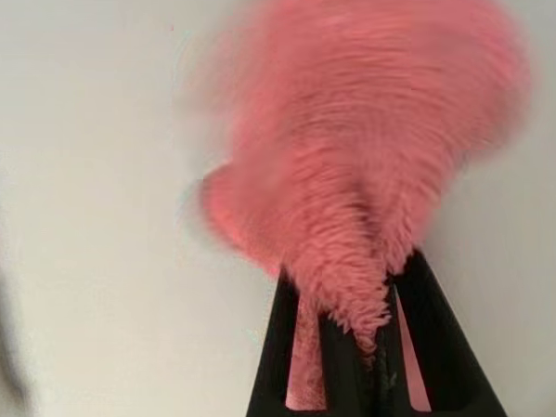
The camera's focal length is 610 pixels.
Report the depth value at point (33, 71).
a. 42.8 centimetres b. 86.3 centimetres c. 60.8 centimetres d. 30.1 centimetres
d.

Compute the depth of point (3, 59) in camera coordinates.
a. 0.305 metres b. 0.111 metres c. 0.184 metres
a.

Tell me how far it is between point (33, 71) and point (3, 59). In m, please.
0.018 metres.

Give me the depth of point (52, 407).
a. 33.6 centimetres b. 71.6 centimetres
a.

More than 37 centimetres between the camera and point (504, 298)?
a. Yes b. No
b.

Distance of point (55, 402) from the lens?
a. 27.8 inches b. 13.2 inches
b.

